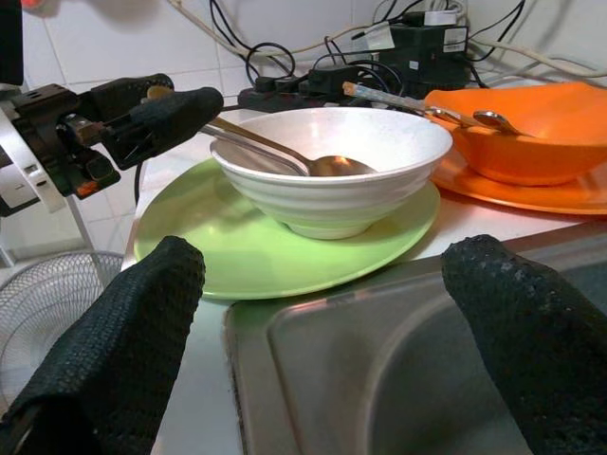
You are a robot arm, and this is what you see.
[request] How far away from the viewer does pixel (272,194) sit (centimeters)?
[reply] Maybe 21.1 cm.
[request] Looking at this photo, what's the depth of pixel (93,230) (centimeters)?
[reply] 86.1 cm, roughly.
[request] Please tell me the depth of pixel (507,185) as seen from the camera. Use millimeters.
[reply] It's 326 mm away.
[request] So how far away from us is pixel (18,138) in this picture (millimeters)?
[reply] I'd estimate 191 mm.
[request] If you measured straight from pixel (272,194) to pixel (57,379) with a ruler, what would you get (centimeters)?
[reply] Close to 16.3 cm.
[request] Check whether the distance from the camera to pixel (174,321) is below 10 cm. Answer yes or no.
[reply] Yes
